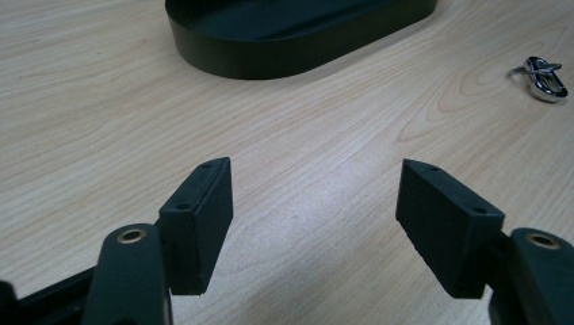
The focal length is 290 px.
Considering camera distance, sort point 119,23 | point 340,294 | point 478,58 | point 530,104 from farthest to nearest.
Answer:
point 119,23 → point 478,58 → point 530,104 → point 340,294

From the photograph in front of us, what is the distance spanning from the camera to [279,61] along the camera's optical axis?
21.5 cm

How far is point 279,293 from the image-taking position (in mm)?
125

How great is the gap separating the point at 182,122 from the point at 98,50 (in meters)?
0.130

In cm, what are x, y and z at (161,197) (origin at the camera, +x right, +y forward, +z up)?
(-6.6, 15.5, -1.8)

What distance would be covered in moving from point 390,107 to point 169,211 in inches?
6.85

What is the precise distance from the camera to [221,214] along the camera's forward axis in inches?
3.55

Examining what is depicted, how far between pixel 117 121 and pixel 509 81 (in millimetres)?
287

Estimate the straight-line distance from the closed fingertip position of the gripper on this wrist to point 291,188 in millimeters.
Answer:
47

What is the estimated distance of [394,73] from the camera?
0.752 feet

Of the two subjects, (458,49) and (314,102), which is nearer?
(314,102)

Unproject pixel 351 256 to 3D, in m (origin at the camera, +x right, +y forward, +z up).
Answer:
(0.029, 0.135, -0.043)

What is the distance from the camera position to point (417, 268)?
13.1 centimetres

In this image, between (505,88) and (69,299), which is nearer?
(69,299)

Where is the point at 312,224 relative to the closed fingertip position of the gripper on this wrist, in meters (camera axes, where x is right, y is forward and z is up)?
(0.003, 0.032, -0.023)

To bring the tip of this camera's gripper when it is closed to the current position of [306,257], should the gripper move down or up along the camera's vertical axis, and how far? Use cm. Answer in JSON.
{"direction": "down", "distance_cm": 3.6}

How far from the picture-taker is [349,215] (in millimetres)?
149

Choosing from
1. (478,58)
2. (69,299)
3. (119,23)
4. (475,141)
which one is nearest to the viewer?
(69,299)

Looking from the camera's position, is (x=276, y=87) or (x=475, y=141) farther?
(x=276, y=87)

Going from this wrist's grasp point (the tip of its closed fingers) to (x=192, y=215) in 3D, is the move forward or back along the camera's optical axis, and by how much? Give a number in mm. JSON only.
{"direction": "back", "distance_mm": 45}

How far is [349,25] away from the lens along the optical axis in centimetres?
23.0

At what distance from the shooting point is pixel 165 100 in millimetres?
207

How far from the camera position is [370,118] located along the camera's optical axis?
0.643 feet

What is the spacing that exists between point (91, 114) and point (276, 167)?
0.443 ft

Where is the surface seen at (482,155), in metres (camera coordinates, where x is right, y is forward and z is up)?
(0.117, 0.175, 0.005)

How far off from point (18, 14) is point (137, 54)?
0.540 feet

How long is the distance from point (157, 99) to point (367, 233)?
16.6 cm
